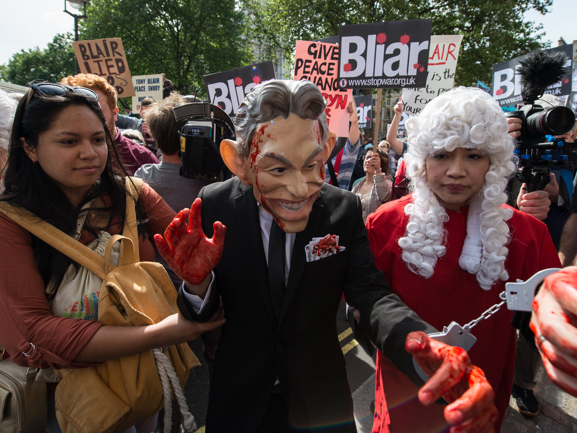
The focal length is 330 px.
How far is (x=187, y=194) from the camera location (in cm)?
265

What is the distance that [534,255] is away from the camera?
5.51ft

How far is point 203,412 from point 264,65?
4.33 metres

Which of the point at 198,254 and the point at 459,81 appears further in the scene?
the point at 459,81

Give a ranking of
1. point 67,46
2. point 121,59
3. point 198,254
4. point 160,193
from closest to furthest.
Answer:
point 198,254, point 160,193, point 121,59, point 67,46

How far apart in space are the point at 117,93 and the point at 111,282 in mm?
6596

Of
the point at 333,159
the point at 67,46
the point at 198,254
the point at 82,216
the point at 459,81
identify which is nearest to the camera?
the point at 198,254

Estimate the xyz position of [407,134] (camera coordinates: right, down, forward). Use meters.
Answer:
(0.71, -0.49, 1.98)

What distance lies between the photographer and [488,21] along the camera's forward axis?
1756 cm

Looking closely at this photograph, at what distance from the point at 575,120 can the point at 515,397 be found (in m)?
2.54

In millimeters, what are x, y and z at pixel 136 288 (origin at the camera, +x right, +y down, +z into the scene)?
(-641, 302, 1419)

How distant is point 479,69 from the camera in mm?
18311

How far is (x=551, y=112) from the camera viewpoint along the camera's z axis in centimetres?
169

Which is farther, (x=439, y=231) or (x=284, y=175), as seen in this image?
(x=439, y=231)

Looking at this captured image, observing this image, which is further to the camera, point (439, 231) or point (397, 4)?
point (397, 4)

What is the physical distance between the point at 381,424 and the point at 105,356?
1.43 metres

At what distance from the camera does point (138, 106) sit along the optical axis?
8.58 meters

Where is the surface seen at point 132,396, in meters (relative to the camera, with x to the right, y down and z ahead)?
(-0.62, 0.72, 1.35)

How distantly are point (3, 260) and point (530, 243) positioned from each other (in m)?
2.35

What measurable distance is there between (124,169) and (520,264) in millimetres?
2124

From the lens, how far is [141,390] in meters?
1.37

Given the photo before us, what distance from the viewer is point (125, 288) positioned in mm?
1379

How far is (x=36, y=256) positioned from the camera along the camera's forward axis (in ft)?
4.52
